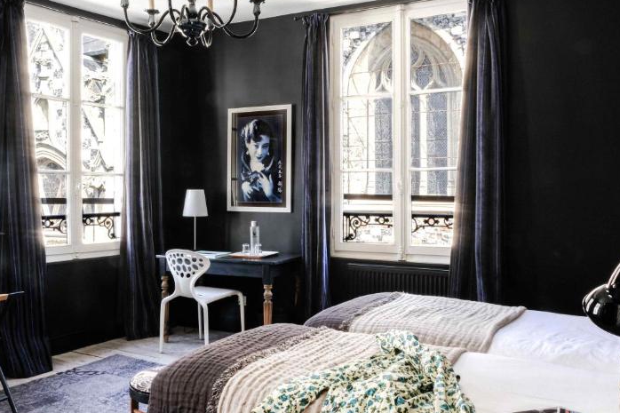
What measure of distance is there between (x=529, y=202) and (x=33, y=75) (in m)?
3.99

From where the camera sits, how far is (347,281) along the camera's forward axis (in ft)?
16.9

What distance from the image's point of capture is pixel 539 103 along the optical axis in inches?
176

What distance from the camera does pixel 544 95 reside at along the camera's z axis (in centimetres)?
446

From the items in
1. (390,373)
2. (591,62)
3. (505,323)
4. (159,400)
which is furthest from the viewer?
(591,62)

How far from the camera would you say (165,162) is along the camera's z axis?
18.7 feet

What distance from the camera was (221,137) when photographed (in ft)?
18.8

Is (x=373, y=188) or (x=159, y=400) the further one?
(x=373, y=188)

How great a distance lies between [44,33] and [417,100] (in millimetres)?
3131

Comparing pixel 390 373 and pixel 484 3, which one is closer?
pixel 390 373

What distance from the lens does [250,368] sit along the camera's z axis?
7.45 feet

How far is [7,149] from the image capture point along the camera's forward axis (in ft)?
13.8

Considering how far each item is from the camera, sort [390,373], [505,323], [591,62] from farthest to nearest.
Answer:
[591,62] > [505,323] > [390,373]

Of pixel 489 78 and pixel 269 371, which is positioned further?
pixel 489 78

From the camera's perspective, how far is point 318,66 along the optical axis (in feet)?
16.8

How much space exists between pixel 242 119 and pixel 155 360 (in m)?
2.32

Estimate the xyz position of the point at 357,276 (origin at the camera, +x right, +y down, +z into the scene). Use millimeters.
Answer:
(395, 590, 5100)

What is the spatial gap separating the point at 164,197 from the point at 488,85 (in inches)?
122

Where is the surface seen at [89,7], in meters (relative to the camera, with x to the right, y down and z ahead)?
(-1.91, -1.72, 4.94)

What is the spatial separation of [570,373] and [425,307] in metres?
1.03

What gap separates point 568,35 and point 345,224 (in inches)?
88.0

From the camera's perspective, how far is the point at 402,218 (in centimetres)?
494

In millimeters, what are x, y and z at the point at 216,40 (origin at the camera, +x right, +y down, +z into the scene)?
(-922, -1635, 5728)
